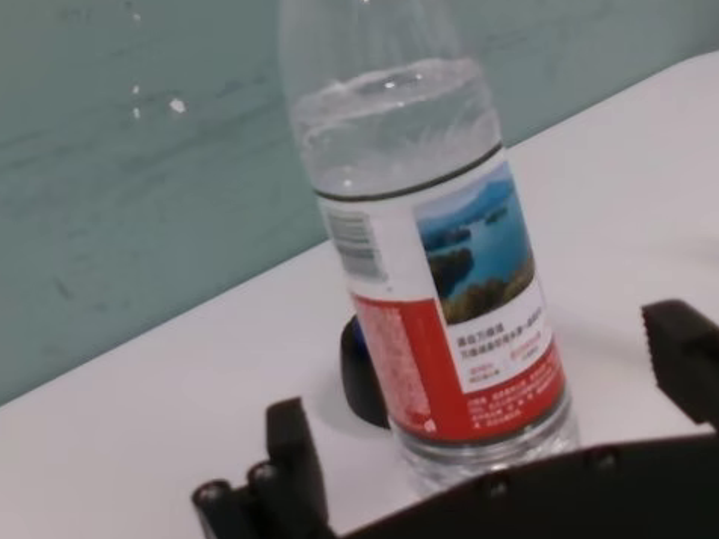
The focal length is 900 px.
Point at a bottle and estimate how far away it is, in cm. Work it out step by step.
Location: (390, 103)
Endpoints: (314, 188), (498, 126)
Size in the image = √((498 − 314)² + (188 − 126)²) = 194 px
True size ≈ 6.0 cm
Depth = focal length × true size ÷ size in the image = 900 × 6.0 ÷ 194 = 27.8 cm
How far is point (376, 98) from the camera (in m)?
0.266
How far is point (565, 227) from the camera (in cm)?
52.4
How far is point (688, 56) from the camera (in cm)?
76.7
